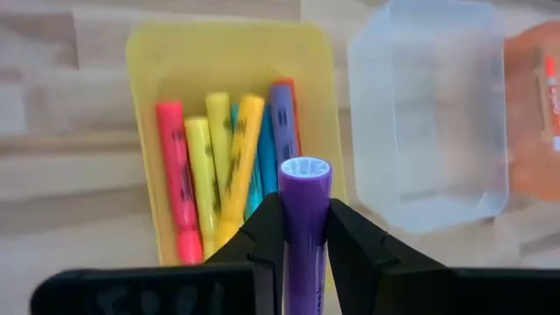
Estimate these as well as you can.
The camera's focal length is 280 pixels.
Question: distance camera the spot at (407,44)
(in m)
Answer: It's 0.291 m away.

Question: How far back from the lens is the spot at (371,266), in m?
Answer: I'd estimate 0.062 m.

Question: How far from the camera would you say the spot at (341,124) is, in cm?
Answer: Around 27.1 cm.

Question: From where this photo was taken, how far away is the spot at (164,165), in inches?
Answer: Looks like 8.2 in.

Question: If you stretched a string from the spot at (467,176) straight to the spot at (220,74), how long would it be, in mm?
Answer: About 298 mm, straight-line.

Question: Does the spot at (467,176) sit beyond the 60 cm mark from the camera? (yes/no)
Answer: no

